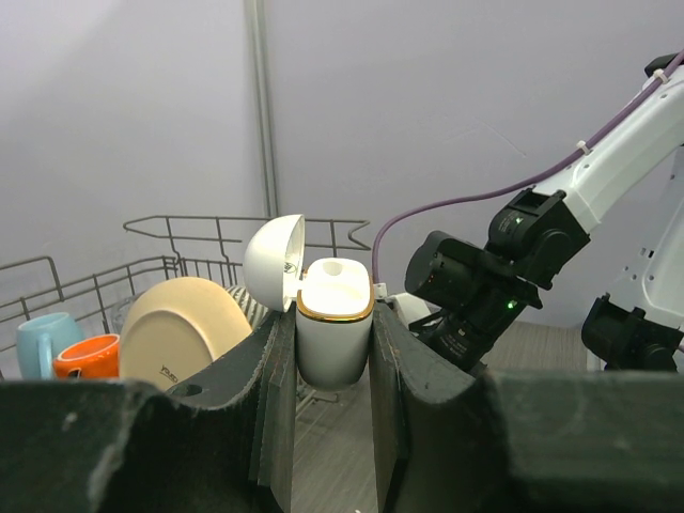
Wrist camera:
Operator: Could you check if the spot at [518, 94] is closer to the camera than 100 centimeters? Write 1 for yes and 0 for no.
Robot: 1
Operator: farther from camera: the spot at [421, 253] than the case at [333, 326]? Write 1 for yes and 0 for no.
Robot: 1
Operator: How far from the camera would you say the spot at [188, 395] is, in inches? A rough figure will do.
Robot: 3 inches
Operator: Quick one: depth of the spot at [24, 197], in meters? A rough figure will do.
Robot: 0.60 meters
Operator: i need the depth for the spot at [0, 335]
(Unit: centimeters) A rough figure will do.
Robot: 58 centimeters
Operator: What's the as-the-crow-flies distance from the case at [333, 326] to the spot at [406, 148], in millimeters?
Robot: 805 millimeters
